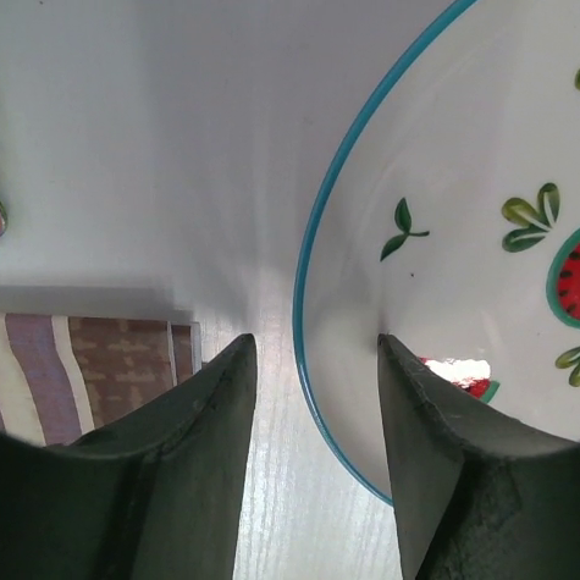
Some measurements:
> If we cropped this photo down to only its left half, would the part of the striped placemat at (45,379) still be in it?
Yes
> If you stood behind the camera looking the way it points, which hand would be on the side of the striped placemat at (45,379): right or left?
Left
